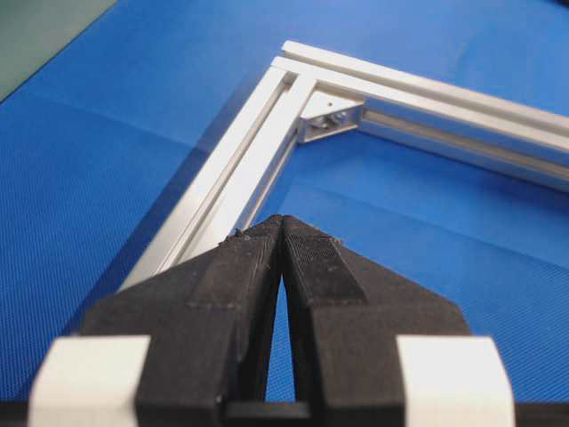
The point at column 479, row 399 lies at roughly 6 centimeters from the camera.
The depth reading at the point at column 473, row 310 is 26 centimeters.
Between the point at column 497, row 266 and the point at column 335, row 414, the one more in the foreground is the point at column 335, row 414.
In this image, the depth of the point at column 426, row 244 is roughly 28 centimeters.
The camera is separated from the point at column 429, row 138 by 32 centimeters.
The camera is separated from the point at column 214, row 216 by 26 centimeters.
